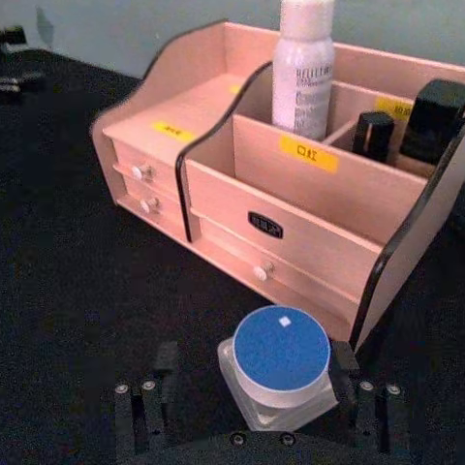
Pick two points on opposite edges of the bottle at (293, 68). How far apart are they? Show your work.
True span ≈ 4.2 cm
Edges: (273, 67), (332, 70)
Apparent span = √((332 - 273)² + (70 - 67)²) = 59 px
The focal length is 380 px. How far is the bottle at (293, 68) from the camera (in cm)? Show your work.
Depth = focal length × true span / apparent span = 380 × 4.2 / 59 = 27.1 cm
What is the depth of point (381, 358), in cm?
26.1
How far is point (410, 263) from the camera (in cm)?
28.5
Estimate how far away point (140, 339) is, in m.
0.282
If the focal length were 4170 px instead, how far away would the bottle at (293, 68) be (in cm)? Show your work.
Depth = focal length × true span / apparent span = 4170 × 4.2 / 59 = 296.8 cm
